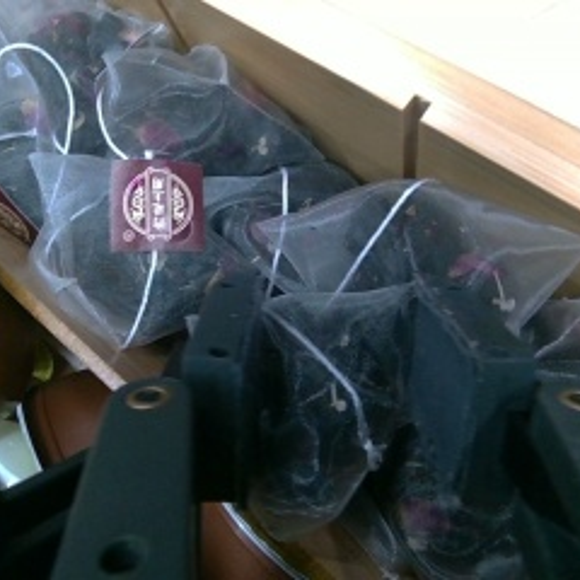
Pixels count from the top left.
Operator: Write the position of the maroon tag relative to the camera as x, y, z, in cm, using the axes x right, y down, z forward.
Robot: (-2.9, -1.9, 11.3)
